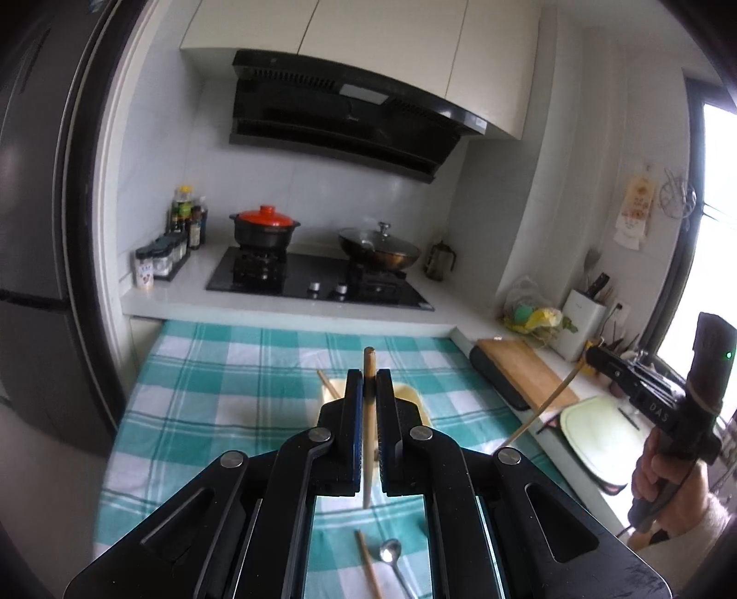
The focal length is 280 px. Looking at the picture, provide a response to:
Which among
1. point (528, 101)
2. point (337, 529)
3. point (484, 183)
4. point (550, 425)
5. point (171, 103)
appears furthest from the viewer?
point (484, 183)

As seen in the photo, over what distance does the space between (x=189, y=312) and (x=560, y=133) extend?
4.681ft

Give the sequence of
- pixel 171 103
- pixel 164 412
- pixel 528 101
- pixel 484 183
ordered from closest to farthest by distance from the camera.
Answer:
pixel 164 412, pixel 171 103, pixel 528 101, pixel 484 183

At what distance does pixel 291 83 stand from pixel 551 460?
133.2cm

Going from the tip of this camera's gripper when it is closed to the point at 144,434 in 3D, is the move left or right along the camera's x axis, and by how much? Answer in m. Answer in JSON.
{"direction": "left", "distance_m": 0.382}

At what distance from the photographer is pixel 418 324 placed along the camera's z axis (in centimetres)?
87.0

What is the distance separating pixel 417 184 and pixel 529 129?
1.961 feet

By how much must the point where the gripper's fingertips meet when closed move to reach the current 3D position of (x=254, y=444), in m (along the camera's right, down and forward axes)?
(-0.192, 0.204, 0.289)

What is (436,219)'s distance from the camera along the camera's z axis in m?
1.36

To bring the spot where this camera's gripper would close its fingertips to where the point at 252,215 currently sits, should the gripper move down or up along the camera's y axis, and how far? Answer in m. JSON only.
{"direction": "up", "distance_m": 0.325}

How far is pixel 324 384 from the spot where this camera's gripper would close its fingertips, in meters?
0.32

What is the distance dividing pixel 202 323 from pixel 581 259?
1.31 meters

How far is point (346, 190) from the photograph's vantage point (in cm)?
118.5

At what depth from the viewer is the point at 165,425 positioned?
0.38 m

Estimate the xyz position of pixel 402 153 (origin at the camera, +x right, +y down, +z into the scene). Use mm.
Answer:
(150, -623, 1044)

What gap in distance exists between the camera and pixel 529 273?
103.5 centimetres

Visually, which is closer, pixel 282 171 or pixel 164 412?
pixel 164 412

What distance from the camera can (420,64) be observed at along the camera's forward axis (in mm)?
667

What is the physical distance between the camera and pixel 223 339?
25.20 inches

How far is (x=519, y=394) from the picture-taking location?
619mm

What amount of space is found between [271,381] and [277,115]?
0.90 metres

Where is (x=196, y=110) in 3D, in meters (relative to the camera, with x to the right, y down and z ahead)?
(-0.697, -0.800, 0.807)

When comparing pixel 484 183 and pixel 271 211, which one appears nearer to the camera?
pixel 271 211

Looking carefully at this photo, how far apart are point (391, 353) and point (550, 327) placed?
0.61 m

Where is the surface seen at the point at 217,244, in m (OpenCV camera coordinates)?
(-0.636, -0.258, 1.084)

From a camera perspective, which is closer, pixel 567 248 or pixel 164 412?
pixel 164 412

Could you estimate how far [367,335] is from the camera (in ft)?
2.71
